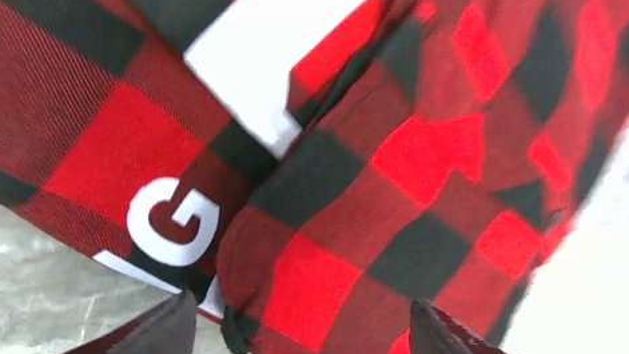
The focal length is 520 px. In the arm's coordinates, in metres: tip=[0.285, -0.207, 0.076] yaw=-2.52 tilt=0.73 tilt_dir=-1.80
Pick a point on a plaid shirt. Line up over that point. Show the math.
Plaid shirt: at (359, 158)
Going straight down, the gripper lands at: (231, 248)
Offset right in the picture ~ 0.049 m
Offset up in the picture ~ 0.027 m
Picture right, in the arm's axes = (cos(yaw), sin(yaw)) = (cos(-2.52), sin(-2.52)) = (-0.813, -0.582)
Picture up, in the arm's axes = (-sin(yaw), cos(yaw)) = (0.582, -0.813)
Move = offset right * picture right + offset up * picture up = 0.049 * (-0.813, -0.582) + 0.027 * (0.582, -0.813) = (-0.024, -0.050) m
Goal = tip + move = (0.285, -0.207) + (-0.024, -0.050) = (0.261, -0.257) m
Distance to move = sqrt((-0.024)**2 + (-0.050)**2) = 0.055 m
Lined up already (within 0.02 m)? 0.055 >= 0.02, so no
